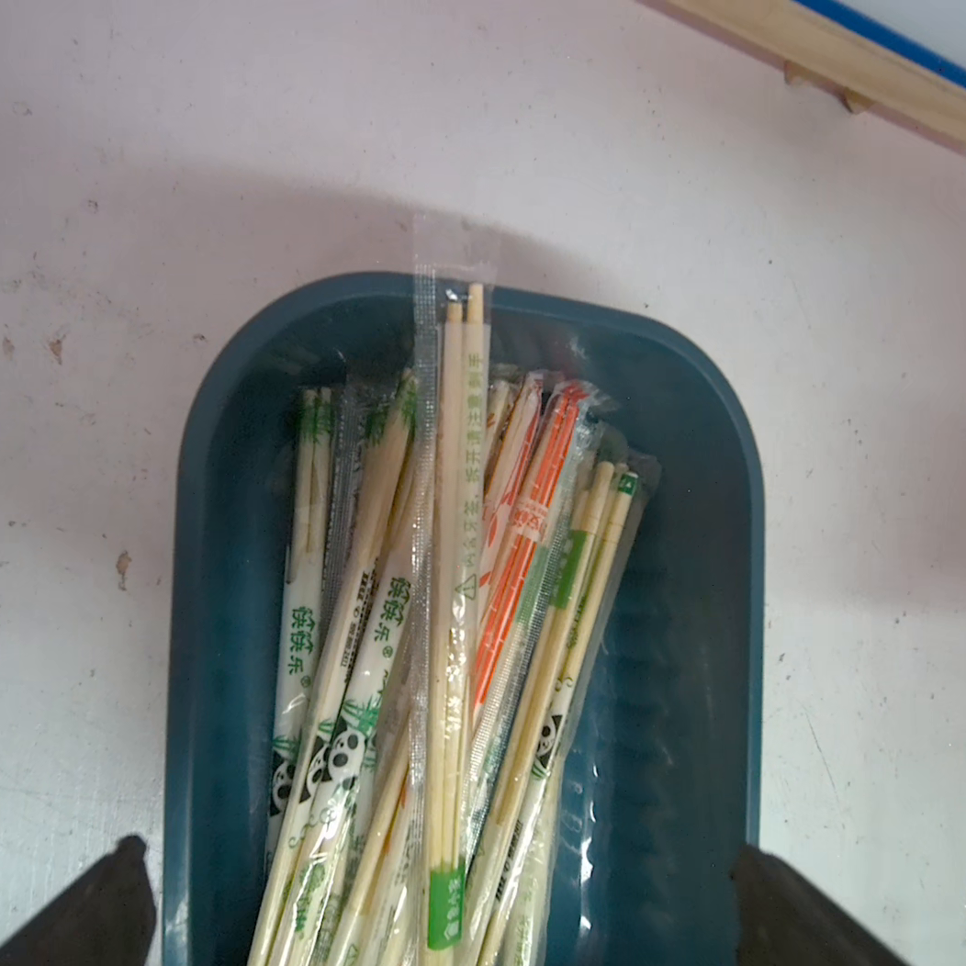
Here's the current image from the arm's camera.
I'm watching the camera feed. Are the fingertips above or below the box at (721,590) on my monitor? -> Below.
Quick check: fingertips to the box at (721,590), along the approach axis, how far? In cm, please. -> Around 10.8 centimetres.
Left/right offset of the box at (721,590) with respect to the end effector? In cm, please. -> Right 9.3 centimetres.
